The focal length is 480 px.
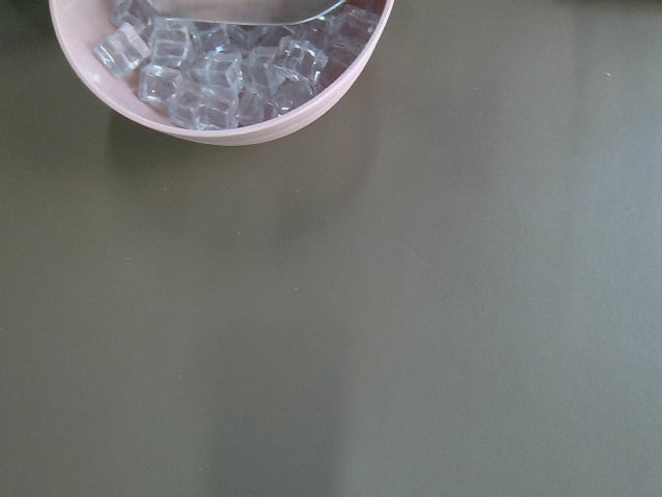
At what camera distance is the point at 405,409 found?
12.68 inches

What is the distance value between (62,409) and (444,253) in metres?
0.292

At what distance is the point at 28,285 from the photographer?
352mm

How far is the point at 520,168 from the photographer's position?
0.333 m

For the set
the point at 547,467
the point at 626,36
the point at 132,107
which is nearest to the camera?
the point at 132,107

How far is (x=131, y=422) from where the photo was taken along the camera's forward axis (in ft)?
1.099

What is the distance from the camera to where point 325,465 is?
322mm

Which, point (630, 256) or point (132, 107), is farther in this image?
point (630, 256)

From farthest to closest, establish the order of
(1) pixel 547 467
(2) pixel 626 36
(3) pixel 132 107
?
(2) pixel 626 36 → (1) pixel 547 467 → (3) pixel 132 107

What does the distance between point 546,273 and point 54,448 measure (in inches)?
14.35

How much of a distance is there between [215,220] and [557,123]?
9.88 inches

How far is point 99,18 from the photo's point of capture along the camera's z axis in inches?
11.88

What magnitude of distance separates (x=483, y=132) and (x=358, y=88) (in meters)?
0.095

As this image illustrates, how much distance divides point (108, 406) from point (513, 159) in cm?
33.4

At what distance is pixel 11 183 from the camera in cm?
36.2

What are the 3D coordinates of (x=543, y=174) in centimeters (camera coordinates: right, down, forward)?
(14.6, -5.0, 33.2)

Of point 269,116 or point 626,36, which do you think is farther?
point 626,36

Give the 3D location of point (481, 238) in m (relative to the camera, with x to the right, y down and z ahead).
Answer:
(0.103, -0.006, 0.330)

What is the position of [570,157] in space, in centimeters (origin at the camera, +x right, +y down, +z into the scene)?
(16.5, -6.2, 33.1)

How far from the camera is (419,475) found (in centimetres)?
31.7

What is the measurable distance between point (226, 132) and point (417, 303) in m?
0.170

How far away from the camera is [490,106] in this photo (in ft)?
1.114
